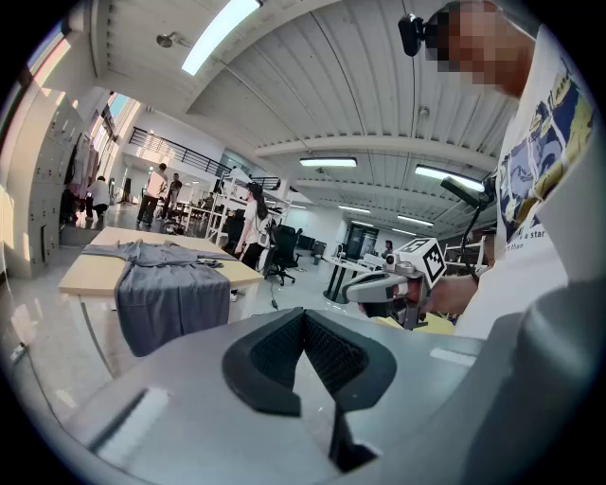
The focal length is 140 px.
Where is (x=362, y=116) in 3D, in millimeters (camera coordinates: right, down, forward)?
(849, -1719, 1505)

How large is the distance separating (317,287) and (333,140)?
117.62 inches

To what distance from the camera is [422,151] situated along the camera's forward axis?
1470mm

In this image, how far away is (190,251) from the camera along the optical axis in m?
0.858

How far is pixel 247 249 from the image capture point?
1765mm

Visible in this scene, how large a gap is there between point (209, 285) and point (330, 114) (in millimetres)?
2479

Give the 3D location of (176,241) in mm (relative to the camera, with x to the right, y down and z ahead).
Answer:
(-1061, 3, 1002)

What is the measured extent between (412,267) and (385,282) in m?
0.056

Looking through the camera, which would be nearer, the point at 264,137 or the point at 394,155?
the point at 394,155

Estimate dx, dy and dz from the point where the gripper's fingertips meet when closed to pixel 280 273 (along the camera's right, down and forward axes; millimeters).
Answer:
(-418, 625, 2804)

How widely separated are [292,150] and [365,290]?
124.24 inches

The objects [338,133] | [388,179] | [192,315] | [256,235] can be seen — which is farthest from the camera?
[388,179]

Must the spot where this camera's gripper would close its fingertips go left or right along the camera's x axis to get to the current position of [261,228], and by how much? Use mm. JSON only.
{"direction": "left", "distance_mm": 493}

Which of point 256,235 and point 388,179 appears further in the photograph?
point 388,179

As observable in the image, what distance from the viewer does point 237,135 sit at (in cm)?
270.8

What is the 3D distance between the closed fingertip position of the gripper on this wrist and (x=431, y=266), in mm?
215

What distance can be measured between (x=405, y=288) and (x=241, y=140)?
12.919ft

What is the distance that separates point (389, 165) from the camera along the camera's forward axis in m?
2.394

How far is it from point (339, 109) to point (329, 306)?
310.5 centimetres

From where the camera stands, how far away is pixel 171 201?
3015 mm

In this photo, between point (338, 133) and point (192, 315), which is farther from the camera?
point (338, 133)

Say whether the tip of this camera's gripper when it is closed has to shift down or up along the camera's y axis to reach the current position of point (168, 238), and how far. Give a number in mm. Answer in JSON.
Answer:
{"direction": "up", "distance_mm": 75}

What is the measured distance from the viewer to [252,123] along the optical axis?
2.261 meters

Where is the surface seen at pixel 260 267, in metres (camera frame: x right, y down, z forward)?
(-0.523, 0.356, 1.835)

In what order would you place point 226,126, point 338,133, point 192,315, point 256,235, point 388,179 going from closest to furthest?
point 192,315 → point 256,235 → point 338,133 → point 226,126 → point 388,179

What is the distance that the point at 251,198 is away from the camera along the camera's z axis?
65.55 inches

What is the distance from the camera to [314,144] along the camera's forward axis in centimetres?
231.3
